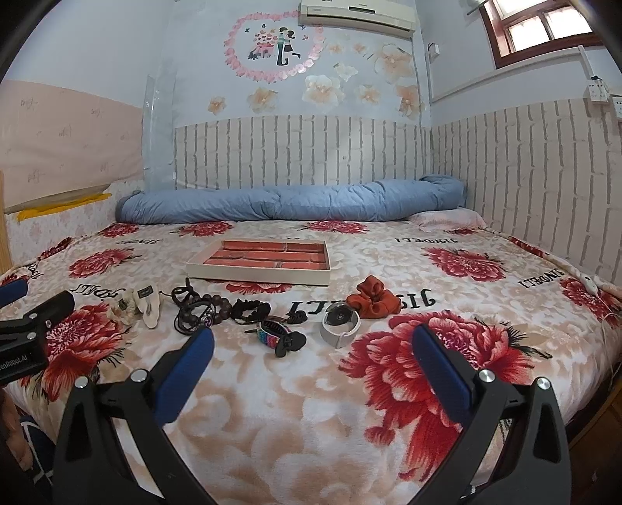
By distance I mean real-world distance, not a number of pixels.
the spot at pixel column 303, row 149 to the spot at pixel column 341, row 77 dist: 602 mm
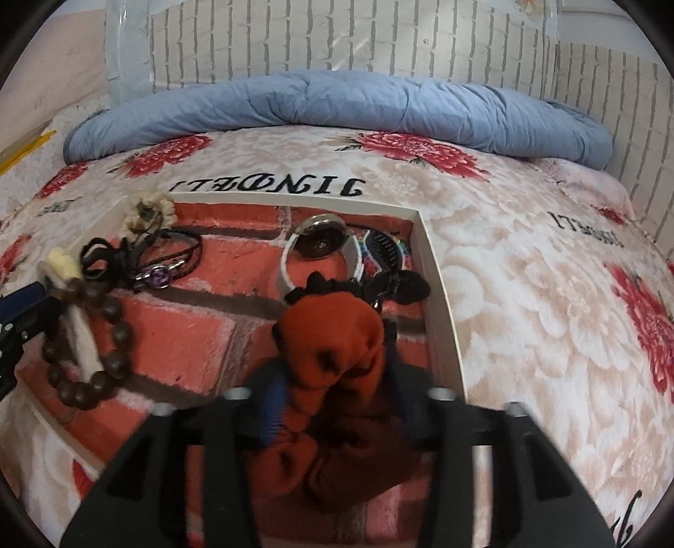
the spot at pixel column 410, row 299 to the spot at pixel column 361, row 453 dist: 112 mm
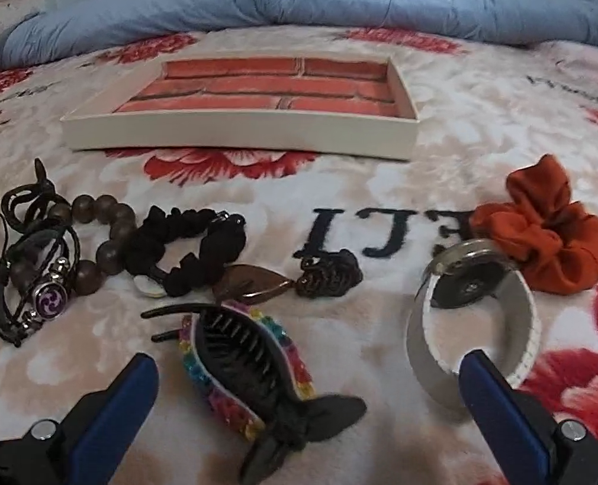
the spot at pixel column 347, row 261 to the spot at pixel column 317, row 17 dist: 815 mm
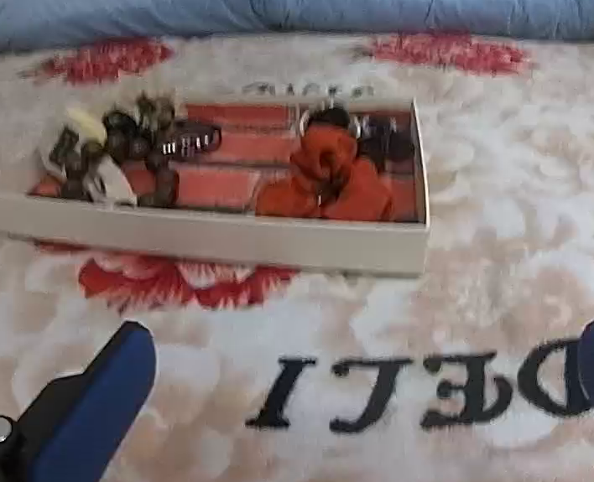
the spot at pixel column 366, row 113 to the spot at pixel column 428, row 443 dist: 358 mm
